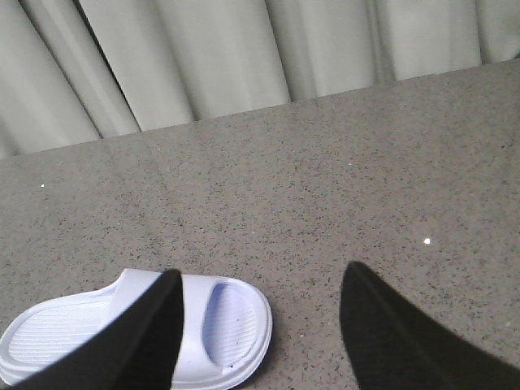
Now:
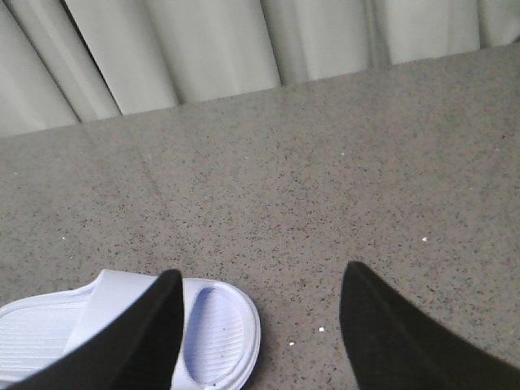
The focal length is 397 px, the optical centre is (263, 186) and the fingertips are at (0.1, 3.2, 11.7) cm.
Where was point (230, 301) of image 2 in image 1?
[243, 294]
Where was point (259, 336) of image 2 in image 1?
[271, 326]
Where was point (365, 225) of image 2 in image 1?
[371, 229]
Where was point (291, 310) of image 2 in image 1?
[301, 306]
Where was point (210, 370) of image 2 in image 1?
[227, 356]
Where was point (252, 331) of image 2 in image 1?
[264, 321]
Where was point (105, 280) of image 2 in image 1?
[127, 280]
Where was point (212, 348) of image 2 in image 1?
[228, 336]
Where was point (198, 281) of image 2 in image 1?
[212, 278]
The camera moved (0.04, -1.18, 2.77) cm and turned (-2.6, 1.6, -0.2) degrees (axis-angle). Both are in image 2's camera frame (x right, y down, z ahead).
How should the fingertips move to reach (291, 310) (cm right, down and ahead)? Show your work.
Match in image 1: (301, 306)
Lens distortion: small
Corrected for the turn = (301, 306) rotated by (2.6, -1.6, 0.2) degrees = (289, 286)
Parallax in y = 286 - 310 = -24 px
Pixels from centre = 286 - 186 = 100 px
Depth = (focal length * move down - pixels from centre * move ahead) / parallax = (397 * (-1.18) - 100 * 2.77) / (-24) = (-468.46 - 277) / (-24) = -745.46 / (-24) = 31.1 cm
Right of the camera = (x - centre x) * depth / focal length = (291 - 263) * 31.1 / 397 = 2.2 cm
Down from the camera = (y - centre y) * depth / focal length = (310 - 186) * 31.1 / 397 = 9.7 cm
From the fingertips = (right, down, depth) - fingertips = (2.2, 9.7, 31.1) - (0.1, 3.2, 11.7) = (2.1, 6.5, 19.4) cm
Is that point where the fingertips would close? no
